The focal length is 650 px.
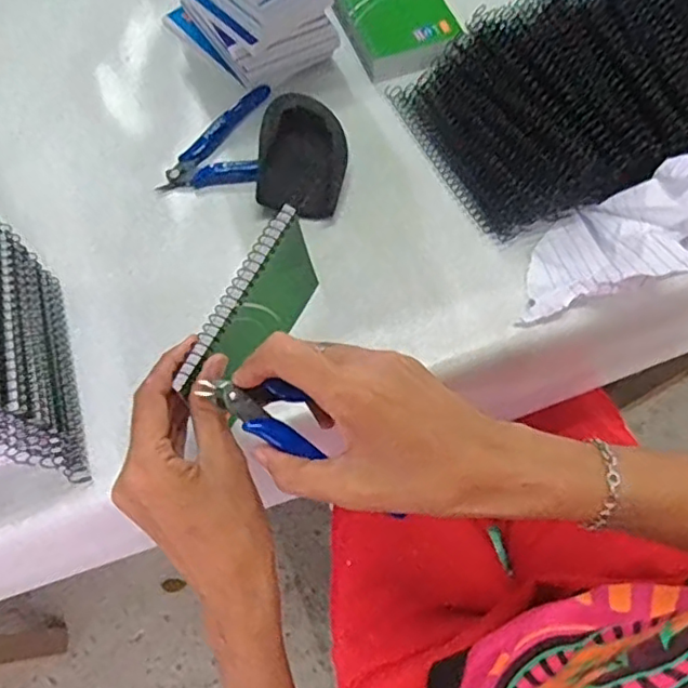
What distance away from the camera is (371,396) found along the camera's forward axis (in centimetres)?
30.4

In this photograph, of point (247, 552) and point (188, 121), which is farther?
point (188, 121)

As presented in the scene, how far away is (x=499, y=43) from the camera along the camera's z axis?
47.5cm

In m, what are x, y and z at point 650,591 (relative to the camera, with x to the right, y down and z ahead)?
(0.188, 0.152, 0.401)

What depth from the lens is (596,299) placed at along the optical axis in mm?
438

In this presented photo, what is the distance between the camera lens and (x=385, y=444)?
0.308 meters

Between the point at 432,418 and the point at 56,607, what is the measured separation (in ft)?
3.296

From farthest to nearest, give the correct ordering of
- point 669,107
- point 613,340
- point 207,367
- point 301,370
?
point 613,340 > point 669,107 > point 207,367 > point 301,370

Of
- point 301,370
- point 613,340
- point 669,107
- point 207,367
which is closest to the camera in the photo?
point 301,370

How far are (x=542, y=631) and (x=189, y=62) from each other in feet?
1.650

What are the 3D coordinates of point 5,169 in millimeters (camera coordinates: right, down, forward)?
(-260, -134, 502)

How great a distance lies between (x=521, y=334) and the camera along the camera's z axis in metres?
0.444

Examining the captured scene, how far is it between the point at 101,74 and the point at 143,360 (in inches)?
10.53

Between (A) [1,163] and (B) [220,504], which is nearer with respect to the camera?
(B) [220,504]

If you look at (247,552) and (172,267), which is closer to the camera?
(247,552)

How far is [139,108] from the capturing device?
1.750ft

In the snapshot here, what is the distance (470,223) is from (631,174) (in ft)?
0.366

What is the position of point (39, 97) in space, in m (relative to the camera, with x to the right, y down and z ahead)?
(-0.251, -0.203, 0.538)

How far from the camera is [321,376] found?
0.305 meters

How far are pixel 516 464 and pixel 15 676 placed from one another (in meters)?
1.060

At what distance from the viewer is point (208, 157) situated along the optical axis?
508mm

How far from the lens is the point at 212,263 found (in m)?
0.475

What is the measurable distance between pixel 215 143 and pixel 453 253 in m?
0.206
